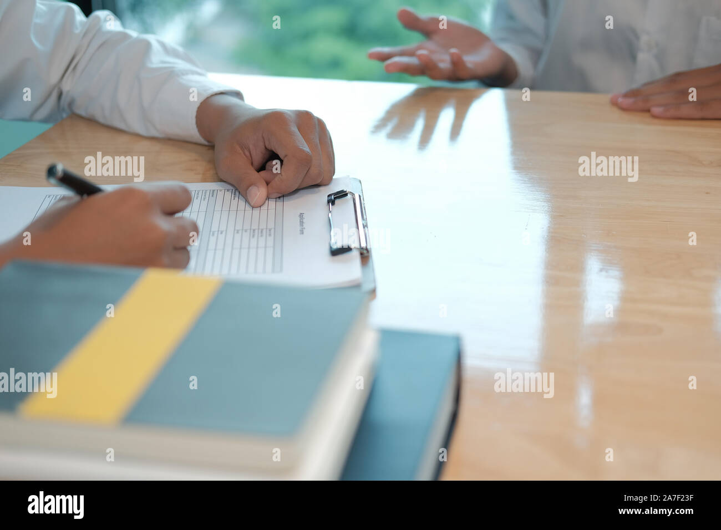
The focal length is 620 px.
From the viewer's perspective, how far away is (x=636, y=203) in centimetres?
70

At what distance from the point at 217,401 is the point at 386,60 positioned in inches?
37.6

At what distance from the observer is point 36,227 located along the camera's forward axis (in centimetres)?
49

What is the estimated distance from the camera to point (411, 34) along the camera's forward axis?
4473 millimetres

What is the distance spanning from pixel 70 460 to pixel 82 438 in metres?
0.02

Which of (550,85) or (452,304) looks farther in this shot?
(550,85)

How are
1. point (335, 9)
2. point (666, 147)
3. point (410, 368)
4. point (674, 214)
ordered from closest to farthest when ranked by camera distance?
point (410, 368)
point (674, 214)
point (666, 147)
point (335, 9)

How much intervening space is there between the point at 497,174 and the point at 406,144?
0.14 meters

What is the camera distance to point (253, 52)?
4.29 metres

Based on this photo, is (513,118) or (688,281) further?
(513,118)

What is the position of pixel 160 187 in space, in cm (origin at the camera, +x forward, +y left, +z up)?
(54, 17, 7)

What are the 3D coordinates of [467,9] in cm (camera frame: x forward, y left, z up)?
(407, -70, 167)

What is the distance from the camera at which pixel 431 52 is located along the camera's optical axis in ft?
3.80

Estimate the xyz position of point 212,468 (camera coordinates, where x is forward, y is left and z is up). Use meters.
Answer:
(0.30, 0.07, -0.10)

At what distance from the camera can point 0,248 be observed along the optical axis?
0.49 meters

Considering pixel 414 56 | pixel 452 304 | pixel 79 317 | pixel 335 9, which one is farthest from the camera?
pixel 335 9

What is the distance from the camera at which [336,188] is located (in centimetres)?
70

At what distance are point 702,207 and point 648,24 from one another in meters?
0.69

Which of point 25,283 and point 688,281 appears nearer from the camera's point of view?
point 25,283

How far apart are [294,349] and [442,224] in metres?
0.35

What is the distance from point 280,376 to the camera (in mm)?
317

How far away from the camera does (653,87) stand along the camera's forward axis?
97cm

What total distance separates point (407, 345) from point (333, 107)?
611 millimetres
